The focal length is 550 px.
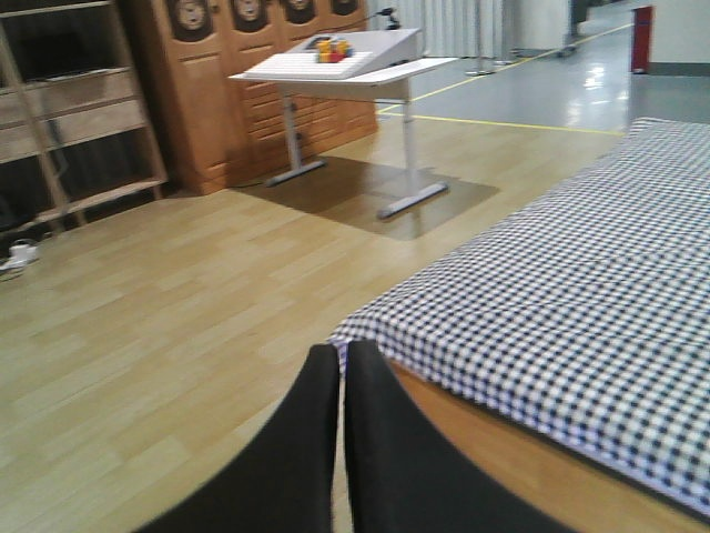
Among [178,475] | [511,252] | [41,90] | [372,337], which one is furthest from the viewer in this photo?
[41,90]

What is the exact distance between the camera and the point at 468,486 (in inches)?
2.63

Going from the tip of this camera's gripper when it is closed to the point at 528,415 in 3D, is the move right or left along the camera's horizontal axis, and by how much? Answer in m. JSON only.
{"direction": "right", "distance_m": 0.268}

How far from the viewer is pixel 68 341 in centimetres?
202.7

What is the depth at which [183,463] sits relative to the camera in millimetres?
1409

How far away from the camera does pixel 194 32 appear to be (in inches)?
122.86

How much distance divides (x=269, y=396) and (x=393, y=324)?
2.468 feet

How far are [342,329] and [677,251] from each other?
66.2cm

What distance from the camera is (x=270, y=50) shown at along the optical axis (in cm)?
349.2

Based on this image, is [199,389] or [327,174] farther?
[327,174]

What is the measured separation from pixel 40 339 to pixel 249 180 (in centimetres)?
175.8

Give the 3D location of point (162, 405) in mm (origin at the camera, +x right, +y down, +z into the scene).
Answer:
(-534, 476, 1625)

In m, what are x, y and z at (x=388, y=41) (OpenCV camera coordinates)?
(0.224, -1.015, 2.761)

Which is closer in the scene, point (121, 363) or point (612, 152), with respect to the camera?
point (612, 152)

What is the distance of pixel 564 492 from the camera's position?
32.81 inches

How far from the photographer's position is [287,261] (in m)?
2.41

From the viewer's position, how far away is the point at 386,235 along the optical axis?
2529mm

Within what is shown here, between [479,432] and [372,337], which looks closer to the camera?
[479,432]

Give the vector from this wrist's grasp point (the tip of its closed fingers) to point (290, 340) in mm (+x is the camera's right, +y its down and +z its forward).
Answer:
(-183, 295, 1733)

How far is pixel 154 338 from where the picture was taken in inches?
77.85

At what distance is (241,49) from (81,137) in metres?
1.06

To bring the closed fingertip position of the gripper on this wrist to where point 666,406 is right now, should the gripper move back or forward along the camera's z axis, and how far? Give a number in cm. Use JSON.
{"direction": "forward", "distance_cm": 59.7}

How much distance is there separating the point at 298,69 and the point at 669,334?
2.28 metres

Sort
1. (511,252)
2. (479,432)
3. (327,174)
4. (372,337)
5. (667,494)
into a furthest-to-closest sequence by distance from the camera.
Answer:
(327,174), (511,252), (372,337), (479,432), (667,494)

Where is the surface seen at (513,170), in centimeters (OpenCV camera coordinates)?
(95.9, -41.8, 312.8)

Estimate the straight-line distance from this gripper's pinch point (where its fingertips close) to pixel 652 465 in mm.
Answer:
727

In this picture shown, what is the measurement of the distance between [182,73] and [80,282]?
4.366ft
